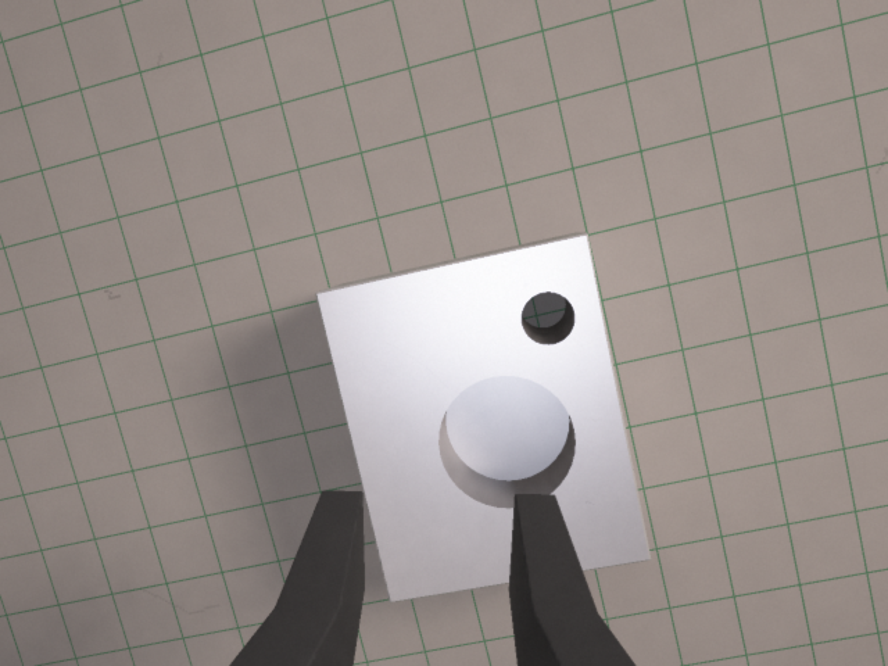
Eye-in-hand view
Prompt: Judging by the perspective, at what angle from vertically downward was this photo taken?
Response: about 10°

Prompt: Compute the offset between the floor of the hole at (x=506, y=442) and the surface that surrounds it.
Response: about 1.9 cm

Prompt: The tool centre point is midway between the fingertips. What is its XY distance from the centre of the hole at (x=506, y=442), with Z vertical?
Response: about 1.3 cm

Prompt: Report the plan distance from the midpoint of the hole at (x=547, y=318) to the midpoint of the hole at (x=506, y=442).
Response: about 3.1 cm

